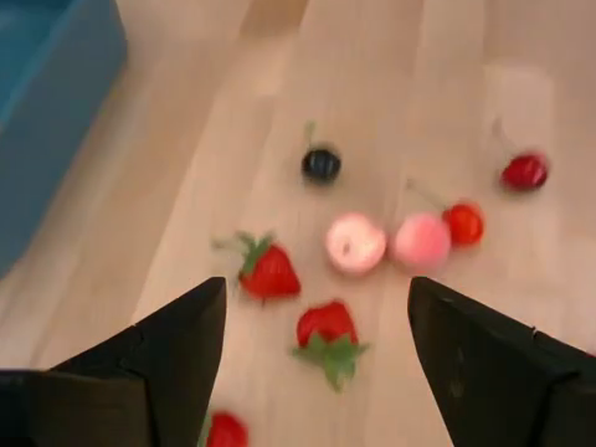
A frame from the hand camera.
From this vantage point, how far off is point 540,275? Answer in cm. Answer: 23.7 cm
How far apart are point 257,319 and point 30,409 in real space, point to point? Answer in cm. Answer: 19.4 cm
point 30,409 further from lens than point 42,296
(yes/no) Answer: no
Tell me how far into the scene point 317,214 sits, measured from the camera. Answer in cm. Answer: 25.7 cm
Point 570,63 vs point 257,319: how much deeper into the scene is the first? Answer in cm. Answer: 7.2 cm
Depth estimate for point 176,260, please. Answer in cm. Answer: 24.5 cm
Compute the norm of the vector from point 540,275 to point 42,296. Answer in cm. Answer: 29.7 cm
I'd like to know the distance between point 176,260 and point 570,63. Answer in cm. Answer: 30.9 cm
